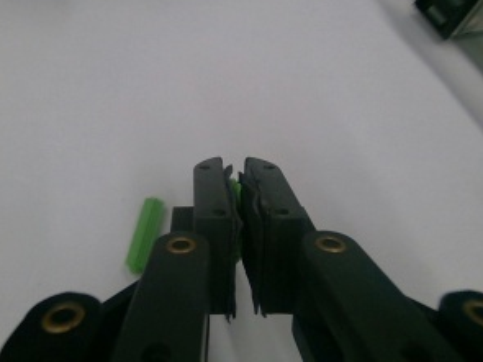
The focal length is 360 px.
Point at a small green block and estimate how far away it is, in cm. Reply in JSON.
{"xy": [138, 251], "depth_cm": 11.5}
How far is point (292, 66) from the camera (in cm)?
16.6
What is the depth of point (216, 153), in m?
0.14
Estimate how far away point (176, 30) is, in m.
0.18
